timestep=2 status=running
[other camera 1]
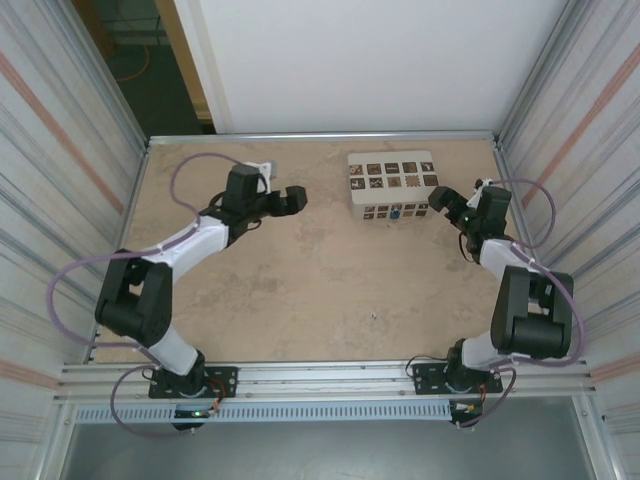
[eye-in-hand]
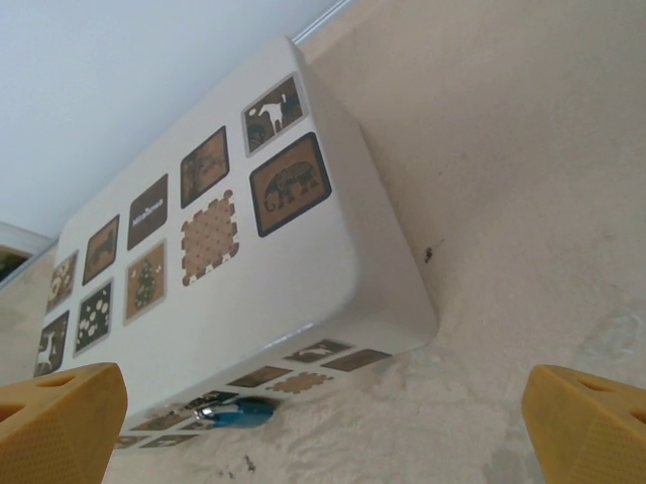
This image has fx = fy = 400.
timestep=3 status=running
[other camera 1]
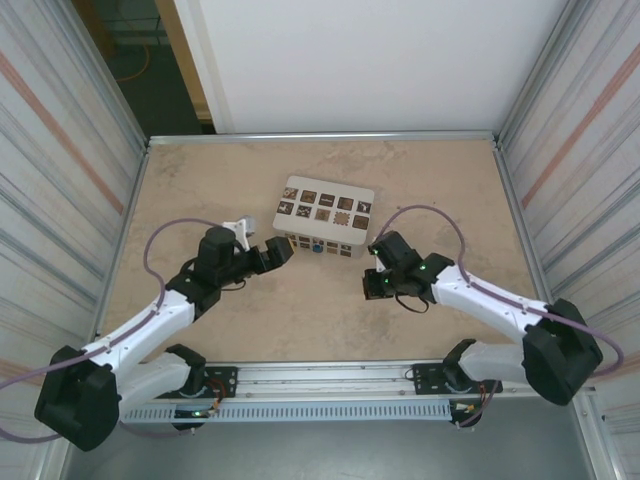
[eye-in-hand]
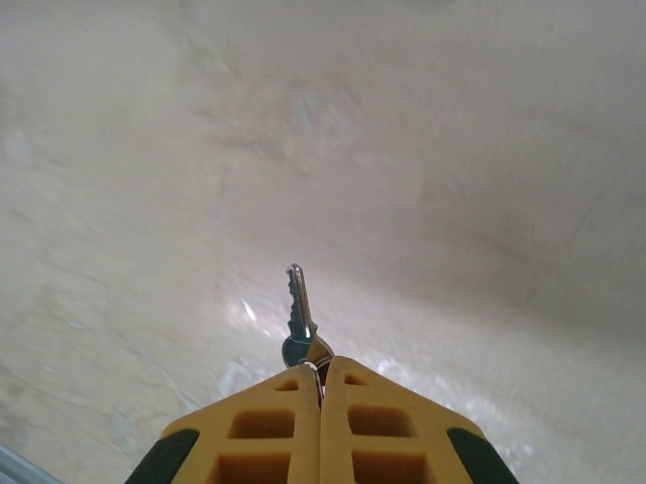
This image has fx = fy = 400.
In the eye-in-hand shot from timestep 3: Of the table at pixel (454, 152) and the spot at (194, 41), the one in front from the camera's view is the table at pixel (454, 152).
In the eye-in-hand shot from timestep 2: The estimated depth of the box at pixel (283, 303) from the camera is 6.0 inches.
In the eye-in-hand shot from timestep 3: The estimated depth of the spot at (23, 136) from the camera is 8.4 inches.
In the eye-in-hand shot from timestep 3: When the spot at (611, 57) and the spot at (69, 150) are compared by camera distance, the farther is the spot at (69, 150).
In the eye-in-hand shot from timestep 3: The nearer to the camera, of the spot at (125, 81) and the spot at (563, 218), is the spot at (563, 218).
